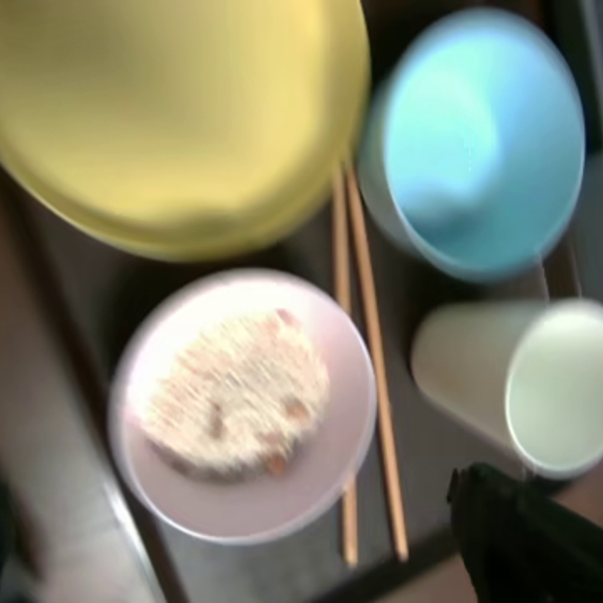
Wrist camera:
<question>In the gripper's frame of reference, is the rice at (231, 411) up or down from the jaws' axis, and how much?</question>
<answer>down 10.2 cm</answer>
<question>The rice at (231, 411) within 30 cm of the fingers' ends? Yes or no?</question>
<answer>yes</answer>
